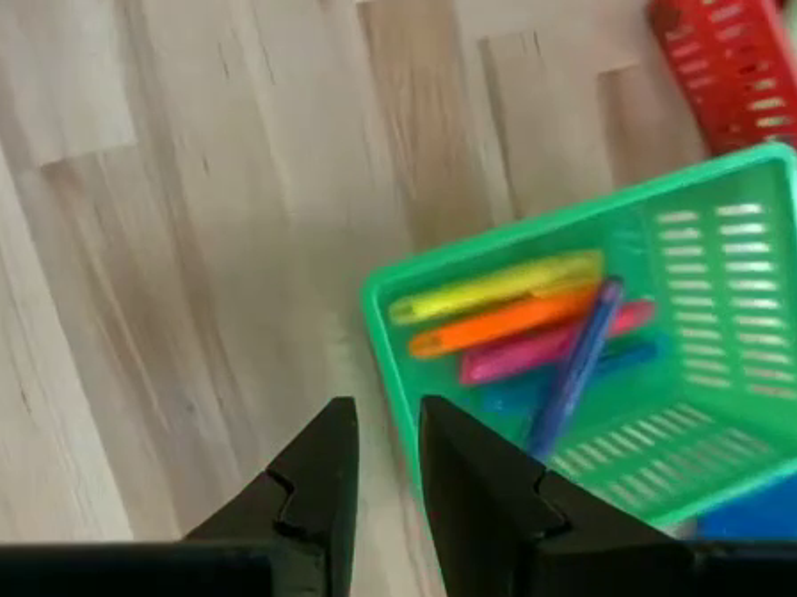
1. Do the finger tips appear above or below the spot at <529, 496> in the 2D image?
Above
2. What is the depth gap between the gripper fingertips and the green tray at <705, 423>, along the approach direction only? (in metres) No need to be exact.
0.11 m
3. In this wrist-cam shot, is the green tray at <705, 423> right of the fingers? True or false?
True
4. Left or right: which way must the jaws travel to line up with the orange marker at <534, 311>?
Right
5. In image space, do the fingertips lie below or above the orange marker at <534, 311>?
Below
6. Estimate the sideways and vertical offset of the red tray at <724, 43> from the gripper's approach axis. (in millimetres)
126 mm right / 76 mm up
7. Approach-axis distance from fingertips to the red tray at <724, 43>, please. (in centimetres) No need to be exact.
13 cm
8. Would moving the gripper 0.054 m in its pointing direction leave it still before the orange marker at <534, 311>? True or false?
True
